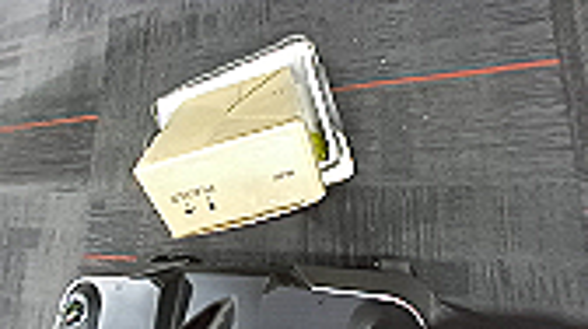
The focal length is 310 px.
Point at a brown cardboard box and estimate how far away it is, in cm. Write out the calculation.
Location: (229, 173)
Opposite edges: (146, 186), (305, 133)
Apparent size = √((305 - 146)² + (186 - 133)²) = 168 px
True size ≈ 24.9 cm
Depth = focal length · true size / apparent size = 310 · 24.9 / 168 = 45.9 cm
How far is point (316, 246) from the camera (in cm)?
70.6
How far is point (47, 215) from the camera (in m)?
1.007
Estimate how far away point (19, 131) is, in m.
1.137
